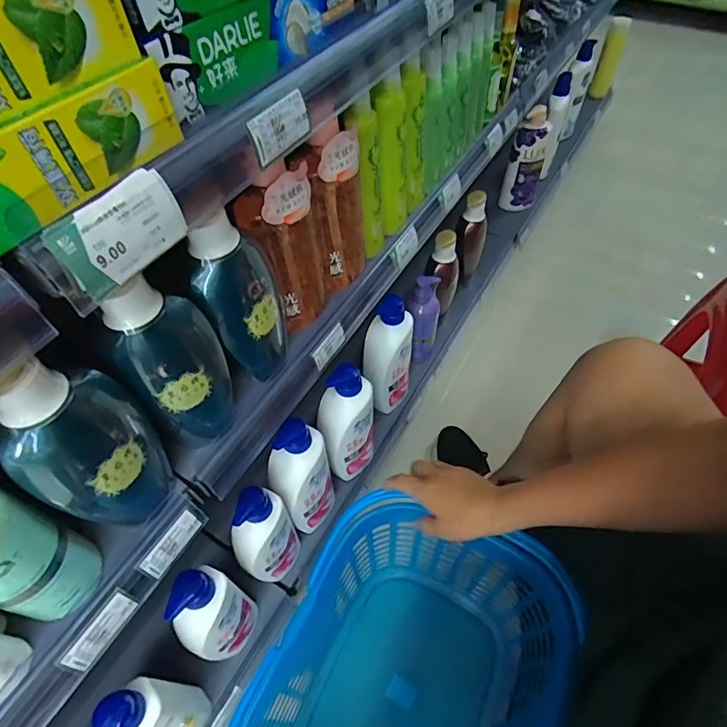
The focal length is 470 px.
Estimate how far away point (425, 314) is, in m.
0.843
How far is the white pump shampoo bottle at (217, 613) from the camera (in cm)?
56.4
